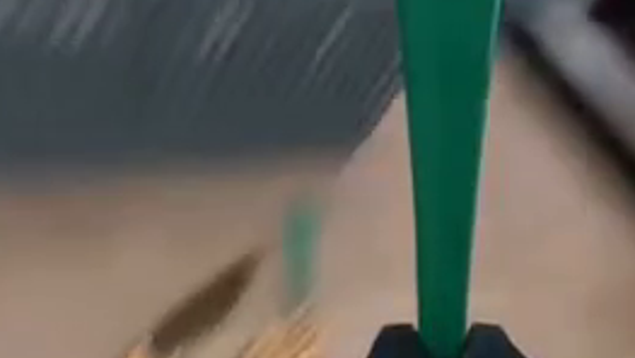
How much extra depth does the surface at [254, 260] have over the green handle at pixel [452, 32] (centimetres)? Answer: 33.9
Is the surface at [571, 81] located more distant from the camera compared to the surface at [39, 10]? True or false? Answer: true
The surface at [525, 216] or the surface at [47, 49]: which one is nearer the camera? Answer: surface at [47, 49]
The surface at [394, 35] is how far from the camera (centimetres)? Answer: 42.0
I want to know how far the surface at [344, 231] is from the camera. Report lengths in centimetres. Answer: 46.5
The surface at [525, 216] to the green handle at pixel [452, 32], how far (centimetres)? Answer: 52.3
